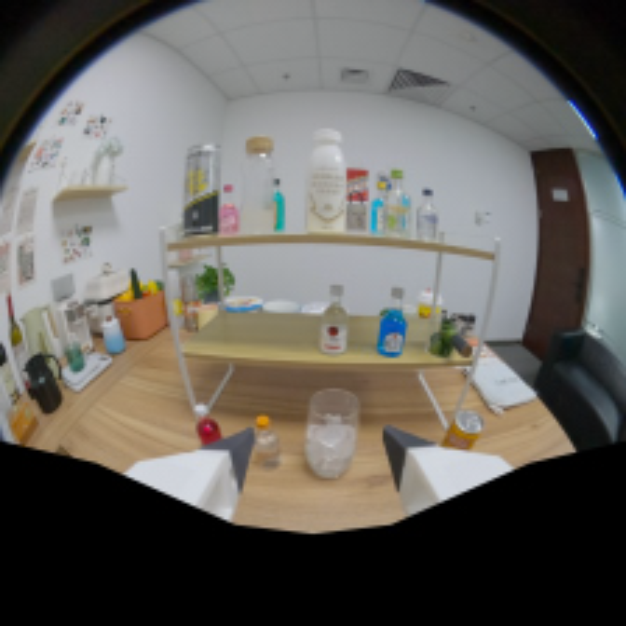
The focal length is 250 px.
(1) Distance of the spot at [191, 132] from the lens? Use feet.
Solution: 4.0 ft.
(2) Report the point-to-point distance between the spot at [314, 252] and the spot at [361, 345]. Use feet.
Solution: 5.8 ft.
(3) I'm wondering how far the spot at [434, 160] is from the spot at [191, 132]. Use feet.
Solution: 6.8 ft.
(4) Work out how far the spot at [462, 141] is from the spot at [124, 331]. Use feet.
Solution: 9.7 ft.
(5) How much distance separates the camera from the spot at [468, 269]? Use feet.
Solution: 6.6 ft.
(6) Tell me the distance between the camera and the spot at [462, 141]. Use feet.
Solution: 5.2 ft.
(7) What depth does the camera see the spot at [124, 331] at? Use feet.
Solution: 2.2 ft.
